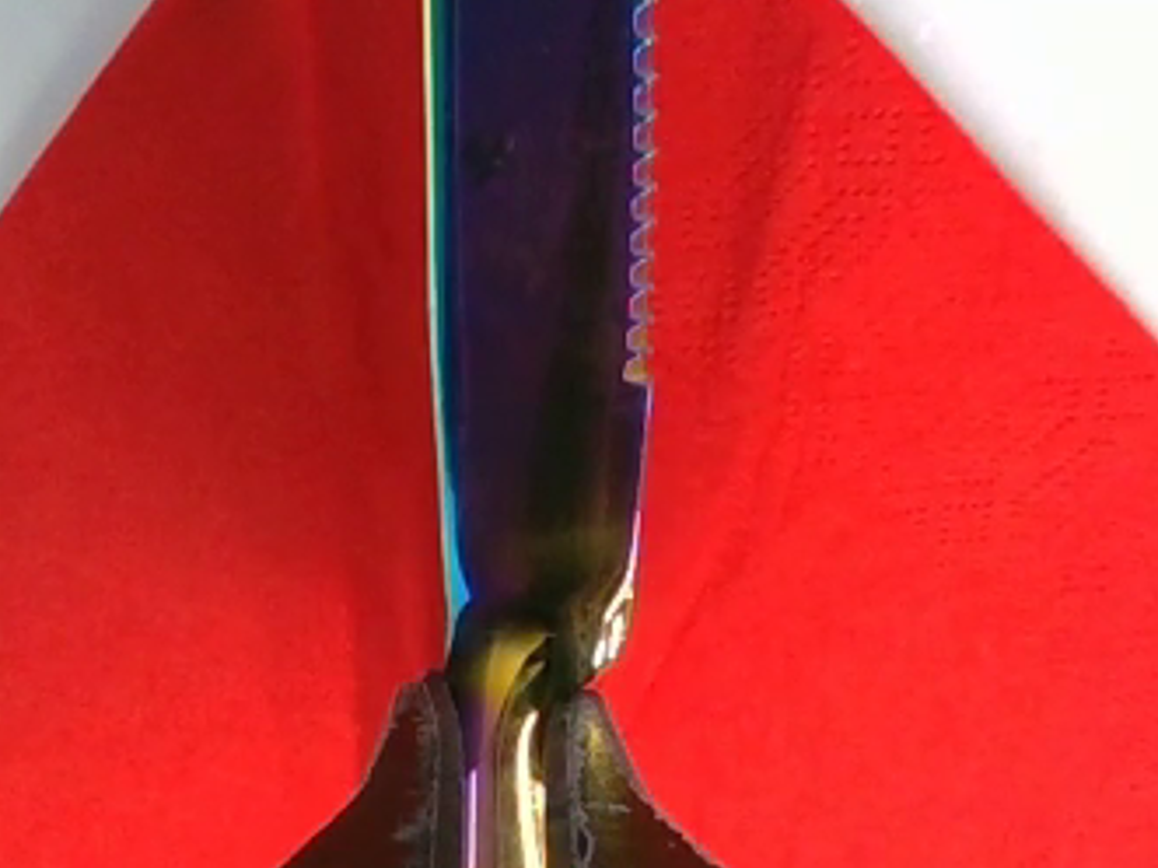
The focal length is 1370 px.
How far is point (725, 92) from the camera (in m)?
0.143
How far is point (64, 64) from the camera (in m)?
0.136
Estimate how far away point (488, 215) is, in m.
0.120
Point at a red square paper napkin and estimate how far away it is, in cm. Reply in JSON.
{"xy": [1009, 673], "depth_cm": 18.7}
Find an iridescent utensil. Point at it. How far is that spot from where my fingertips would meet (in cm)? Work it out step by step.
Where the fingertips would meet: pixel (509, 716), depth ≈ 14.9 cm
Iridescent utensil: pixel (540, 8), depth ≈ 11.6 cm
Forward = object depth - fingertip depth = 11.6 - 14.9 = -3.3 cm
Right of the fingertips ≈ 0.3 cm
Down from the fingertips ≈ -6.4 cm
Total distance = √(forward² + right² + down²) = √((-3.3)² + 0.3² + (-6.4)²) = 7.2 cm
